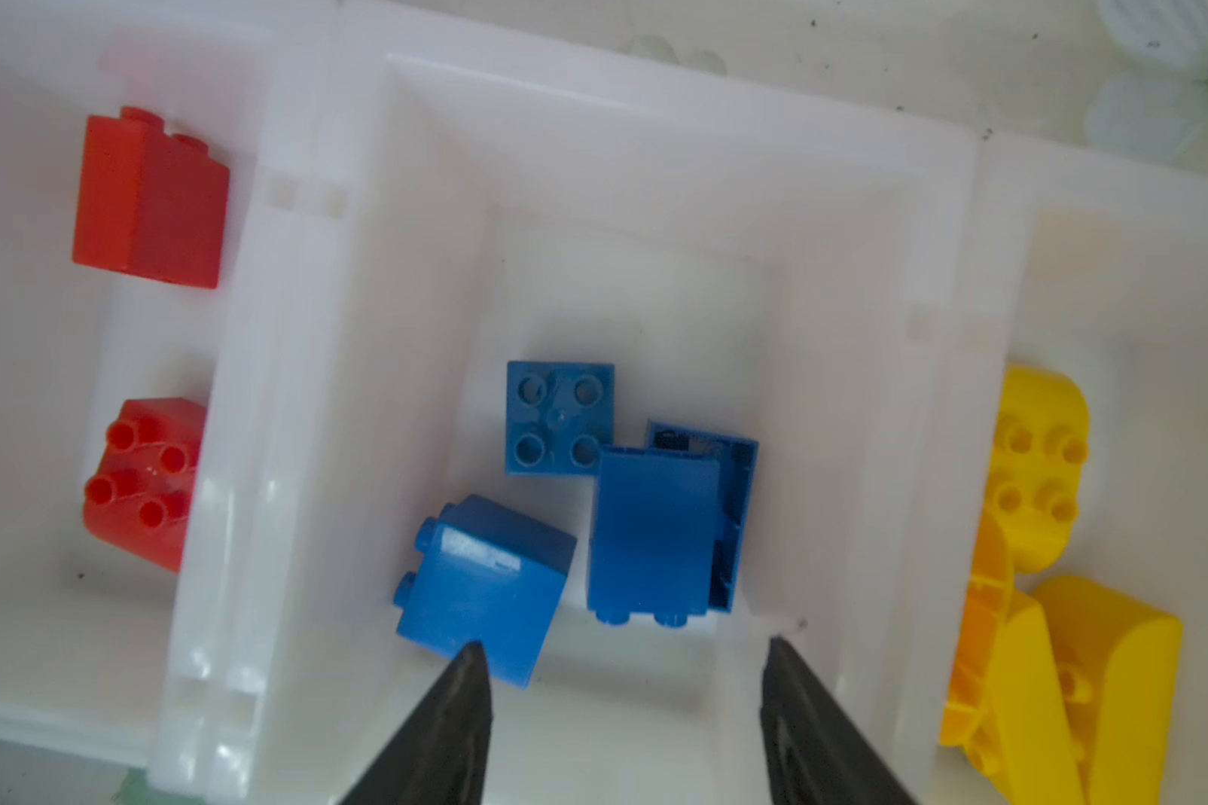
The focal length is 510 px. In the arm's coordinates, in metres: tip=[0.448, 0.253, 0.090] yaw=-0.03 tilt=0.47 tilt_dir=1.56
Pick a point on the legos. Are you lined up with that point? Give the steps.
Legos: at (652, 527)
Going straight down, the gripper lands at: (631, 566)
Offset right in the image ≈ 0.006 m
Offset up in the image ≈ 0.010 m
Image right, in the arm's axes = (cos(yaw), sin(yaw)) = (cos(-0.03), sin(-0.03)) = (1.000, -0.030)
Image up, in the arm's axes = (-sin(yaw), cos(yaw)) = (0.030, 1.000)
Move = offset right × image right + offset up × image up = 0.006 × (1.000, -0.030) + 0.010 × (0.030, 1.000) = (0.006, 0.010) m
New position = tip + move = (0.448, 0.253) + (0.006, 0.010) = (0.454, 0.263) m
Length of the move = √(0.006² + 0.010²) = 0.012 m
Lined up (within 0.02 m)? 0.012 < 0.02, so yes
